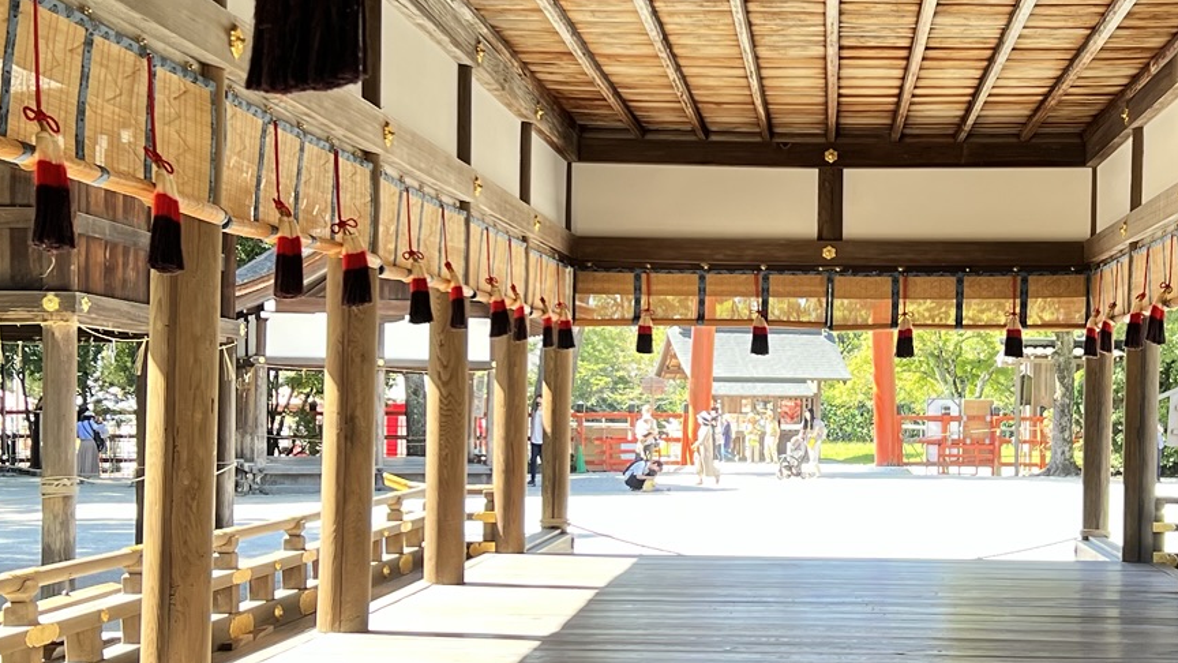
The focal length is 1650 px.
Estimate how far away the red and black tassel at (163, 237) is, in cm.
631.6
